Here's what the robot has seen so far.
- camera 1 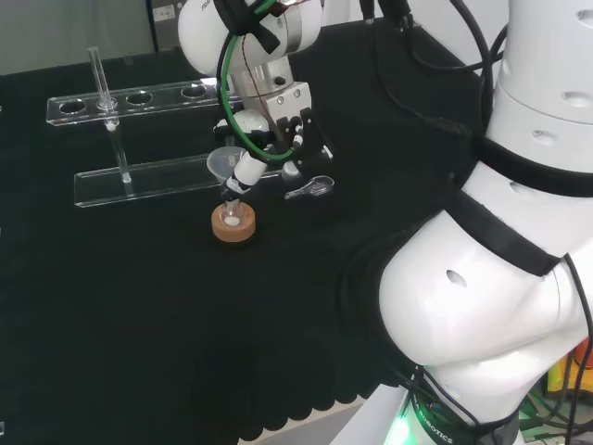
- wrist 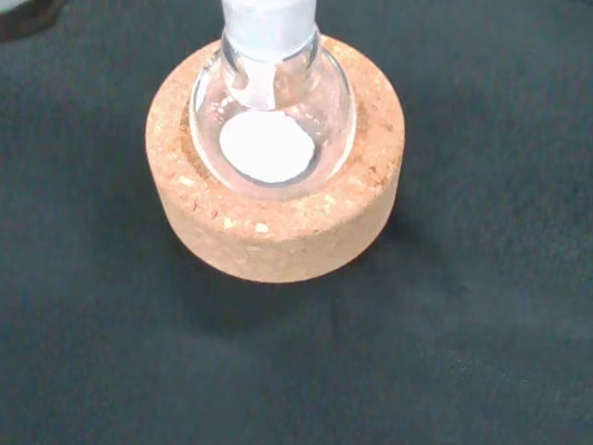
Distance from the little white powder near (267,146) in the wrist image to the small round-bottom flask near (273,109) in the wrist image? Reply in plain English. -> Measured point to point, the small round-bottom flask near (273,109) in the wrist image and the little white powder near (267,146) in the wrist image are 12 mm apart.
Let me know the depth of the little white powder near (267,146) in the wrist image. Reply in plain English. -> In camera coordinates, the little white powder near (267,146) in the wrist image has a depth of 229 mm.
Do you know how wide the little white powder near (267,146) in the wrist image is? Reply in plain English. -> The true width of the little white powder near (267,146) in the wrist image is 28 mm.
